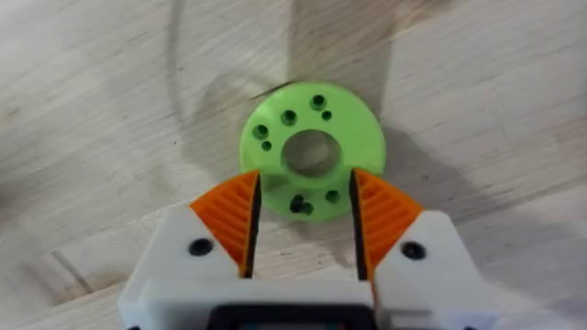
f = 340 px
Looking at this photo, what's the depth of the lime-green disc at [312, 151]?
1. 89.6 centimeters
2. 44.3 centimeters
3. 21.9 centimeters
3
How far does the camera sit from the surface at [42, 77]?
1. 32.0 centimeters
2. 21.4 centimeters
3. 48.0 centimeters
2
More than 9.2 centimeters between the camera and the surface at [491, 53]?
1. No
2. Yes
2
Depth to the surface at [537, 132], please.
1. 9.6 centimeters
2. 4.4 centimeters
3. 20.7 centimeters
4. 2.1 centimeters
3
For this image, determine the depth of the surface at [367, 97].
1. 20.5 centimeters
2. 13.3 centimeters
3. 8.6 centimeters
4. 5.6 centimeters
1
Taking depth into account, what's the distance between the surface at [491, 53] and the surface at [42, 77]?
1. 108.9 centimeters
2. 43.5 centimeters
3. 68.8 centimeters
4. 27.5 centimeters
4
